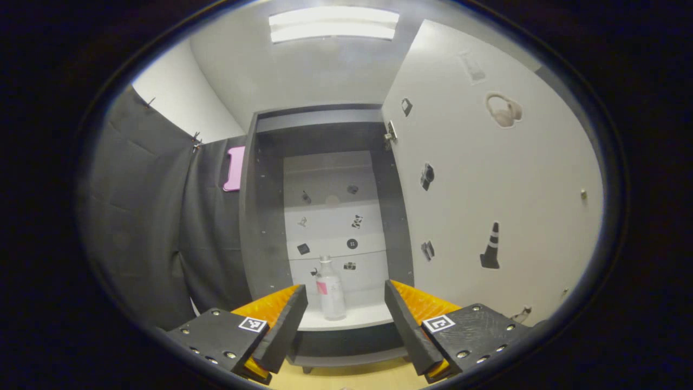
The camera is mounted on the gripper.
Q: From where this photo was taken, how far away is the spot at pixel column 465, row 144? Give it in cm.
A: 16.9
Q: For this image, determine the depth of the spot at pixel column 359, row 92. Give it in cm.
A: 176.8
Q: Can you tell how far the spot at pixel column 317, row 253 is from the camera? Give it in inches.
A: 23.5
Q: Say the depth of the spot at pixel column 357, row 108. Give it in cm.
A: 46.1
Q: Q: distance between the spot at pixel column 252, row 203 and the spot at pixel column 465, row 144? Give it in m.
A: 0.428
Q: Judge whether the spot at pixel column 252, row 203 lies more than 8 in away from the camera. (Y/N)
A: Y
